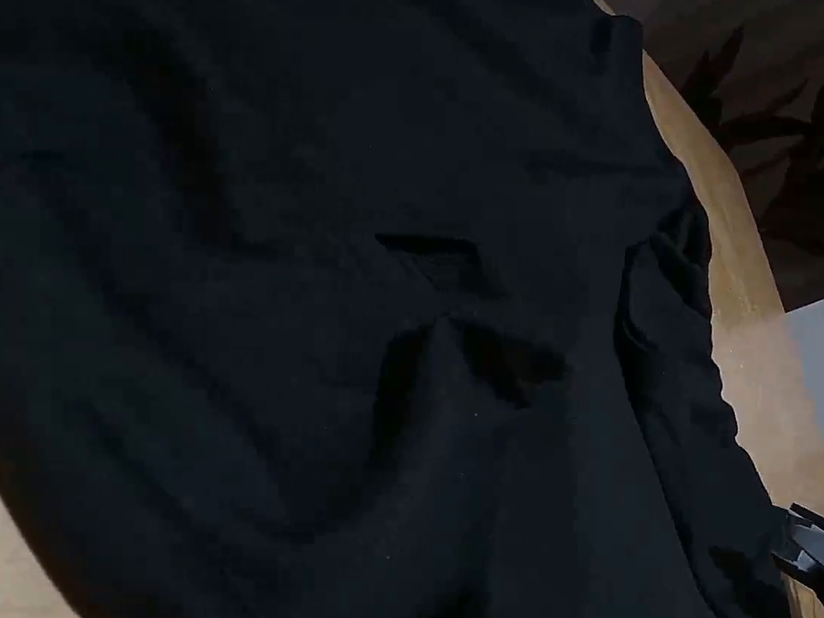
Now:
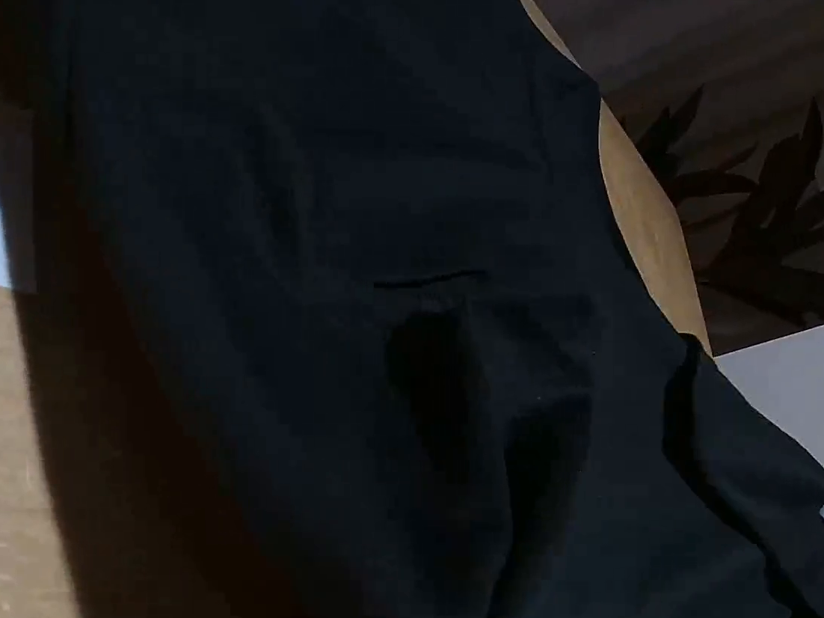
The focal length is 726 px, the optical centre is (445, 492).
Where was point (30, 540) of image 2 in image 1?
out of view
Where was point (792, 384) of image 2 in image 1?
out of view
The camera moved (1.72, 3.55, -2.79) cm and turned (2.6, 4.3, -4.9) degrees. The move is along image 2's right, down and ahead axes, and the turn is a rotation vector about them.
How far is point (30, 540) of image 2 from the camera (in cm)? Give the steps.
Match in image 1: out of view, so can't triangulate
Depth by eye ≈ 12.8 cm
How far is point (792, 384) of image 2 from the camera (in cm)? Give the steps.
Match in image 1: out of view, so can't triangulate
Depth by eye ≈ 105.3 cm
